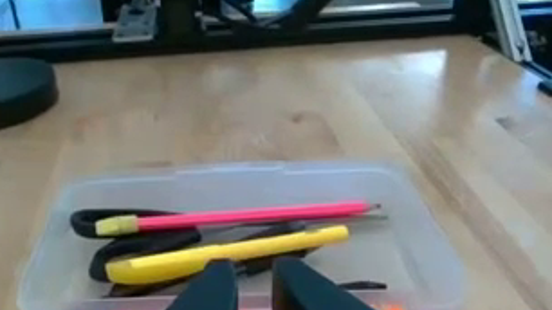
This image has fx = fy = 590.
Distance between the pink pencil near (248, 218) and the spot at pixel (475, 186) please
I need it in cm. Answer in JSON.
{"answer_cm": 17.8}
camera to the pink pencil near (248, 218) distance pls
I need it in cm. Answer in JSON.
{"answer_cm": 36.9}
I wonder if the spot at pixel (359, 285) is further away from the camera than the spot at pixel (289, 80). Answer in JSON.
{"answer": false}
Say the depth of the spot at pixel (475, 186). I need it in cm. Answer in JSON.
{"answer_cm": 44.5}
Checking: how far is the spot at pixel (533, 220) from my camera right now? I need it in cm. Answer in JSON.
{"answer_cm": 40.4}
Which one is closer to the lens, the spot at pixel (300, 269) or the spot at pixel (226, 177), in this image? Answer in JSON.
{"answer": "spot at pixel (300, 269)"}
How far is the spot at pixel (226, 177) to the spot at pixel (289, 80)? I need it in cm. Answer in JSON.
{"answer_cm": 24.4}
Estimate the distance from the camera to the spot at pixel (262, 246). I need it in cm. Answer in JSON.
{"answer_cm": 33.9}
